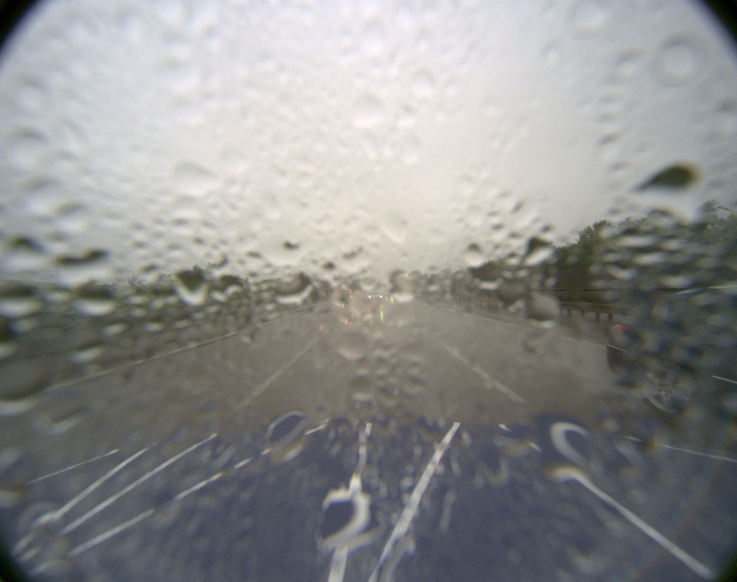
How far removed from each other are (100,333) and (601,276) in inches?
1757

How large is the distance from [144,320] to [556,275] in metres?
48.1

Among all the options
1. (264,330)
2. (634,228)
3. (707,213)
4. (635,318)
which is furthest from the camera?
(634,228)

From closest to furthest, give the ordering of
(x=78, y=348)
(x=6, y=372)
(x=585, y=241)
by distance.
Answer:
(x=6, y=372)
(x=78, y=348)
(x=585, y=241)

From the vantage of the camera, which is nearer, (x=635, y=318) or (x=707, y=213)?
(x=635, y=318)

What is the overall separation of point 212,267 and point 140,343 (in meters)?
22.1

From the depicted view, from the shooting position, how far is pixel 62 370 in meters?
6.47

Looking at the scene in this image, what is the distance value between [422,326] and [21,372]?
12188 mm

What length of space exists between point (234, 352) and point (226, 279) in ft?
87.2

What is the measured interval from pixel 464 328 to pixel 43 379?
11819 mm

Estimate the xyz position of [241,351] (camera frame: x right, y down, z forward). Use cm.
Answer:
(-381, 170, 766)

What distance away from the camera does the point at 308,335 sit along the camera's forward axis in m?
10.2

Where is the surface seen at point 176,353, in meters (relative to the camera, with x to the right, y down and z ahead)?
(-5.84, 1.79, 7.84)

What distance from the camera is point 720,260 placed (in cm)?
1989

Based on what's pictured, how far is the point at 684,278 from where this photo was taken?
23.3 meters

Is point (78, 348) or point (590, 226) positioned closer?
point (78, 348)

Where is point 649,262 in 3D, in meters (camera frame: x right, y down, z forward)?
(29.28, -3.32, 27.08)

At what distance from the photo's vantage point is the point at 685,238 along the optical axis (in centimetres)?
2632

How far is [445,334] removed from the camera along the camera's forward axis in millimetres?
9311

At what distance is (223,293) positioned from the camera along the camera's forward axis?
28785mm

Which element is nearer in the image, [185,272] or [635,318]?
[635,318]

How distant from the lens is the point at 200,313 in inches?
572

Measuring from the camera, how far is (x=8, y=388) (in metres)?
5.21
